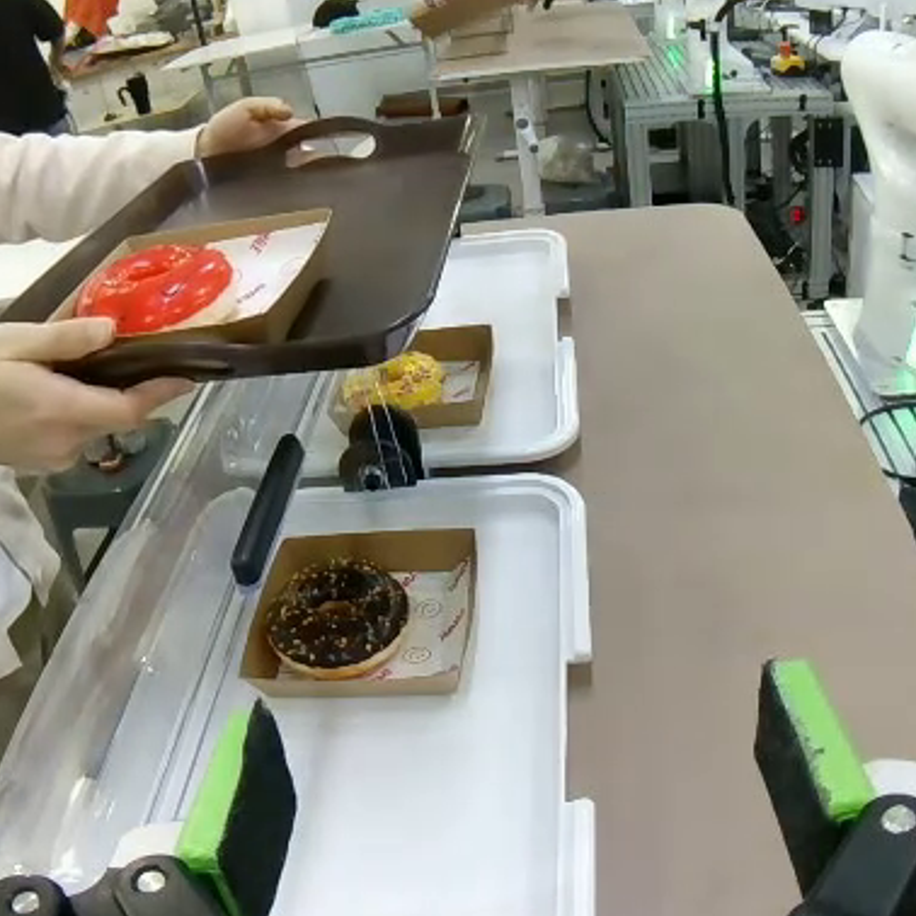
Q1. Distance of the chocolate donut from the lens?
A1. From the viewpoint of this photo, the chocolate donut is 56 centimeters away.

Q2. To grasp the chocolate donut, what opening width is needed?
A2. Edge to edge, the chocolate donut spans 10 centimeters.

Q3. Estimate how far from the lens the white display tray is.
A3. By my estimate, the white display tray is 45 centimeters from the camera.

